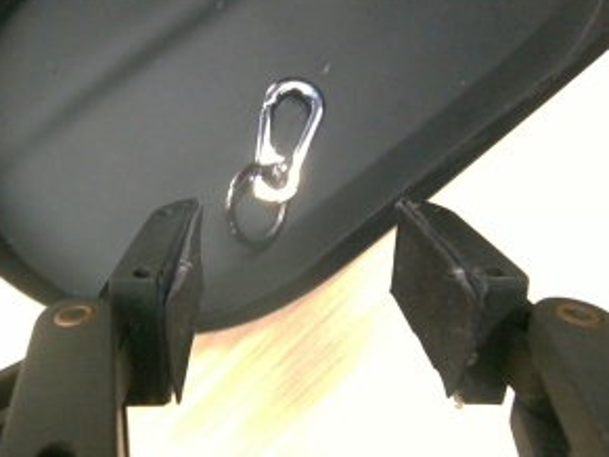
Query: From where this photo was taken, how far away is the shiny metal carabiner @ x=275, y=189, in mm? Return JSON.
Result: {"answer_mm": 171}
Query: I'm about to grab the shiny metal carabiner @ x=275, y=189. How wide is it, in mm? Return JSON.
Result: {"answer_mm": 20}
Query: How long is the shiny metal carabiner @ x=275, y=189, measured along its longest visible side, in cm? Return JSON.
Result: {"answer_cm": 4.9}
